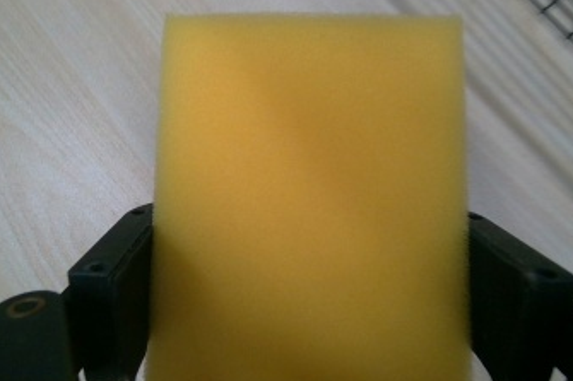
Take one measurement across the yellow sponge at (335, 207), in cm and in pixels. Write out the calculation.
True size ≈ 6.5 cm
Endpoints: (156, 207), (464, 207)
Size in the image = 464 - 156 = 308 px
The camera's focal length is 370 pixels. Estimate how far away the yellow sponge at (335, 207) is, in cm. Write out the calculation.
Depth = focal length · true size / size in the image = 370 · 6.5 / 308 = 7.8 cm
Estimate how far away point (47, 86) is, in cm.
14.7
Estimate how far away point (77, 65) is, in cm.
14.7
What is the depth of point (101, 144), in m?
0.143
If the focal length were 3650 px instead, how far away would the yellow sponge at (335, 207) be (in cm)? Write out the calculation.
Depth = focal length · true size / size in the image = 3650 · 6.5 / 308 = 77.0 cm
